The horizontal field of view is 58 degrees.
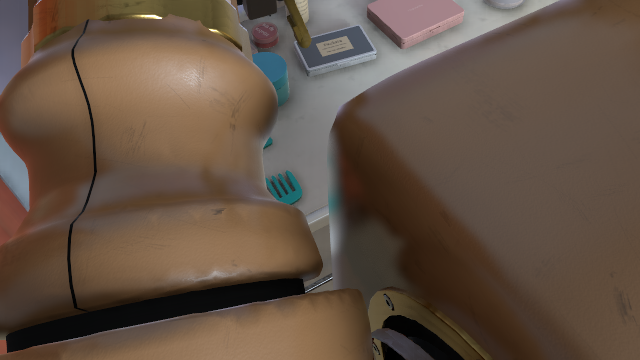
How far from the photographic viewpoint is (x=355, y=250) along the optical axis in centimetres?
18.3

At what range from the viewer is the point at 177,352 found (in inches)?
4.22

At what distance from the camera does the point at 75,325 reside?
0.123 m

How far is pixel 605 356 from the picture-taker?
0.101 m

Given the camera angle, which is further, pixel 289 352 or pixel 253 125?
pixel 253 125

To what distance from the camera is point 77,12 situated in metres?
0.154

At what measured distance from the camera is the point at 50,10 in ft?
0.513

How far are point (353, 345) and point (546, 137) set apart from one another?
6.6 centimetres

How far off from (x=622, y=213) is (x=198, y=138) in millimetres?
99

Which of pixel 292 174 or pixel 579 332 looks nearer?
pixel 579 332

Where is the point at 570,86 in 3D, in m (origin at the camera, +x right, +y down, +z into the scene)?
(0.064, -0.024, 0.147)

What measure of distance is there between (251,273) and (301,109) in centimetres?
63.8

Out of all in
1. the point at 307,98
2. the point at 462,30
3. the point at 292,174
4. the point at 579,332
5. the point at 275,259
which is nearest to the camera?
the point at 579,332

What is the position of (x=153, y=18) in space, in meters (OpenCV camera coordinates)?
(-0.044, -0.043, 0.154)

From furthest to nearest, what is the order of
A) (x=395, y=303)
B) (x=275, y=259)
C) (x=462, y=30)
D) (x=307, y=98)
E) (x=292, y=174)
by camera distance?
(x=462, y=30)
(x=307, y=98)
(x=292, y=174)
(x=395, y=303)
(x=275, y=259)

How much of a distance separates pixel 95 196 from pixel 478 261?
0.085 m

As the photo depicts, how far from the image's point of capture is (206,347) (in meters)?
0.109

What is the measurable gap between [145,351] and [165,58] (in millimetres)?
73

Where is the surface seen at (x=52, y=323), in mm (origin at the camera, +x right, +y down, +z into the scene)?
(-57, 31, 125)

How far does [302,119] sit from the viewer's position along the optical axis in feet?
2.446

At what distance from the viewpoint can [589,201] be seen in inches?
4.83

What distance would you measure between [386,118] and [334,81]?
650 mm

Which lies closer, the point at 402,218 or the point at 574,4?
the point at 402,218
